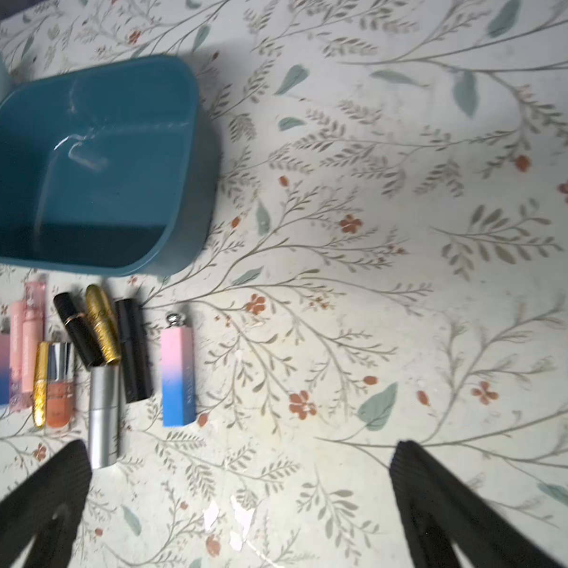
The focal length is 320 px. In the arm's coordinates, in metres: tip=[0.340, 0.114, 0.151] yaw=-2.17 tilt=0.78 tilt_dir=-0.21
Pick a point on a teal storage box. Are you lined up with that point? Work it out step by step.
Teal storage box: pixel (94, 186)
Going straight down, the gripper lands at: (317, 405)
Gap right in the image ≈ -0.217 m
Gap up in the image ≈ 0.192 m
Image right, in the arm's axes = (cos(yaw), sin(yaw)) = (cos(-2.17), sin(-2.17)) = (-0.564, -0.826)
Image up, in the arm's axes = (-sin(yaw), cos(yaw)) = (0.826, -0.564)
Move = gap right × image right + gap up × image up = -0.217 × (-0.564, -0.826) + 0.192 × (0.826, -0.564) = (0.281, 0.071) m
New position = tip + move = (0.340, 0.114) + (0.281, 0.071) = (0.621, 0.185) m
Length of the move = √(0.281² + 0.071²) = 0.290 m
Lined up (within 0.02 m)? 0.290 ≥ 0.02, so no
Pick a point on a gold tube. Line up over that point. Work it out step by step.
Gold tube: pixel (100, 314)
Going straight down, the gripper lands at: (317, 405)
Gap right in the image ≈ -0.187 m
Gap up in the image ≈ 0.066 m
Image right, in the arm's axes = (cos(yaw), sin(yaw)) = (cos(-2.17), sin(-2.17)) = (-0.564, -0.826)
Image up, in the arm's axes = (-sin(yaw), cos(yaw)) = (0.826, -0.564)
Move = gap right × image right + gap up × image up = -0.187 × (-0.564, -0.826) + 0.066 × (0.826, -0.564) = (0.160, 0.117) m
New position = tip + move = (0.340, 0.114) + (0.160, 0.117) = (0.500, 0.231) m
Length of the move = √(0.160² + 0.117²) = 0.198 m
Lined up before the move (within 0.02 m)? 0.198 ≥ 0.02, so no
